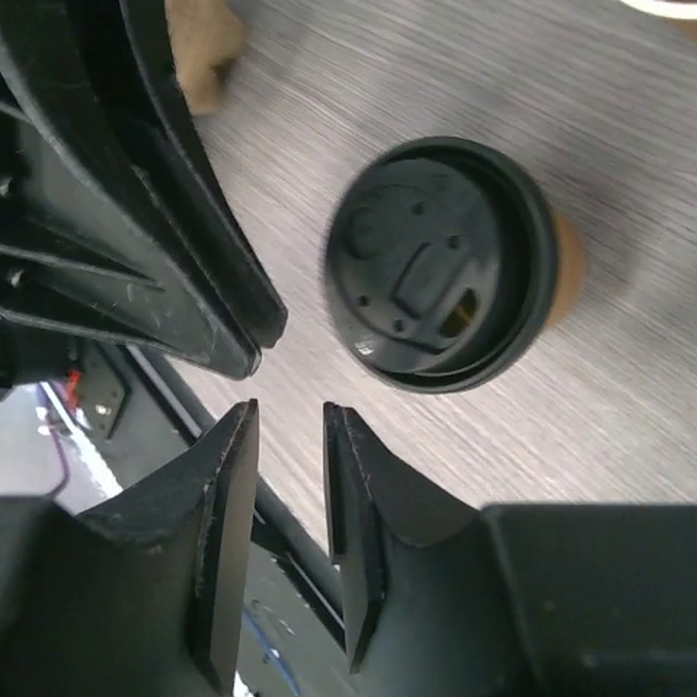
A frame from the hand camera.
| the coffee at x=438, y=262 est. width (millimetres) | 82 |
